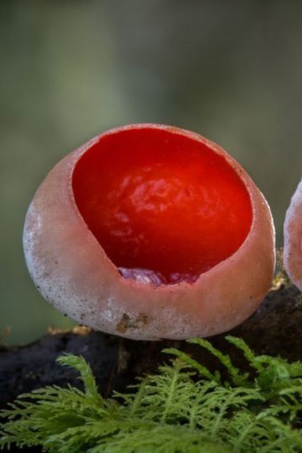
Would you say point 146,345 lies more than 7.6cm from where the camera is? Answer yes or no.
yes

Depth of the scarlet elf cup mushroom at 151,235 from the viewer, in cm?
14.1

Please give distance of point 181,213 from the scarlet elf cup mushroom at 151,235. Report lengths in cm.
0.5

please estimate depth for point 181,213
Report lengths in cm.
14.0

